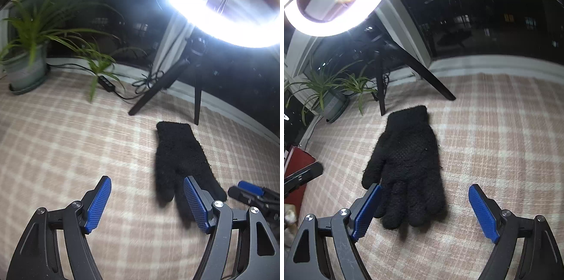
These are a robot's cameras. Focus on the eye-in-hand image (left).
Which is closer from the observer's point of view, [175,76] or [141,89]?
[175,76]

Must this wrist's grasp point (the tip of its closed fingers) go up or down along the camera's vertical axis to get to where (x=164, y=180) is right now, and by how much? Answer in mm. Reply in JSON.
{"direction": "down", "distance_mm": 22}

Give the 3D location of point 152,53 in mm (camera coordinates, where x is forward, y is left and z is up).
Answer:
(321, -33, 249)

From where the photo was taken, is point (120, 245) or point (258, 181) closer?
point (120, 245)

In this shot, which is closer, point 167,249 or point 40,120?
point 167,249

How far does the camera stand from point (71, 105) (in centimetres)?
25.5

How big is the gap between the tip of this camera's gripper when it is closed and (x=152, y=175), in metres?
0.086

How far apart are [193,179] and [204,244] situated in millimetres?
169

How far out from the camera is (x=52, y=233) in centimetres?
5.2

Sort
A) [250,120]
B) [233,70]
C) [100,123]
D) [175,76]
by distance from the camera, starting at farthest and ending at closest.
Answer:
[250,120], [233,70], [100,123], [175,76]

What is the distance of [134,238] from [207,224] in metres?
0.136

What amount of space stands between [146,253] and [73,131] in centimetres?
23.3

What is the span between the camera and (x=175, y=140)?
0.236 meters

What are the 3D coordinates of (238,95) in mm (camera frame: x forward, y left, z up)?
(373, -363, 169)

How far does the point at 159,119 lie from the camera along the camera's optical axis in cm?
29.2

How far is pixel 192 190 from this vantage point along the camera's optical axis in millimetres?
86

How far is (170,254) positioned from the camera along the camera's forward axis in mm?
140

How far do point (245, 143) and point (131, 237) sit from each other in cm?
43.4

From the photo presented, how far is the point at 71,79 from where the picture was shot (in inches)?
11.94

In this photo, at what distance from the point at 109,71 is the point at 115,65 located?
0.028 meters

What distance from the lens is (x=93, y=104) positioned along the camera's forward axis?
268mm

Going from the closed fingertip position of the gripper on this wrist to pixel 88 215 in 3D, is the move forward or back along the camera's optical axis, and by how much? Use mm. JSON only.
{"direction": "back", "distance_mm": 65}

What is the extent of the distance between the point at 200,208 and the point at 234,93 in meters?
0.478

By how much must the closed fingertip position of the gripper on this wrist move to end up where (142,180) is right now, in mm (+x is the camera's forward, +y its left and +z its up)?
(74, 3, -26)

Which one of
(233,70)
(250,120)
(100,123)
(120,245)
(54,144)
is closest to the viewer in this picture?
(120,245)

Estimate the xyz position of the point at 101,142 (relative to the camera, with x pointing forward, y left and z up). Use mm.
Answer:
(224, 67, -3)

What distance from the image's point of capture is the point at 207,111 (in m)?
0.371
